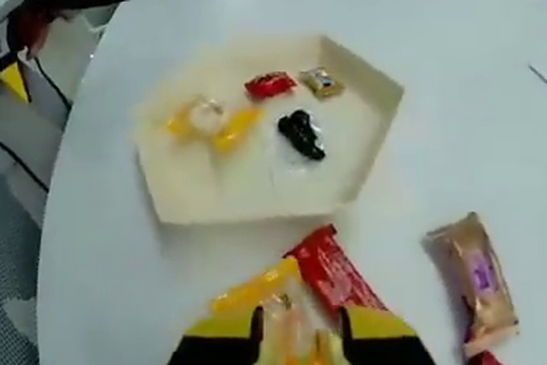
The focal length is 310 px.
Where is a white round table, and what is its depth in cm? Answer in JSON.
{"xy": [543, 6], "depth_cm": 46.1}
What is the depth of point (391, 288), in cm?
16.7
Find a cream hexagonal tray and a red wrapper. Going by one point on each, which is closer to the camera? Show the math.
Cream hexagonal tray: at (339, 191), depth ≈ 20.1 cm
Red wrapper: at (336, 269), depth ≈ 16.3 cm
Compare the depths: 16.3 < 20.1
Closer to the camera: red wrapper
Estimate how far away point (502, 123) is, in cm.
24.2
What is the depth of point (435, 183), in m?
0.209
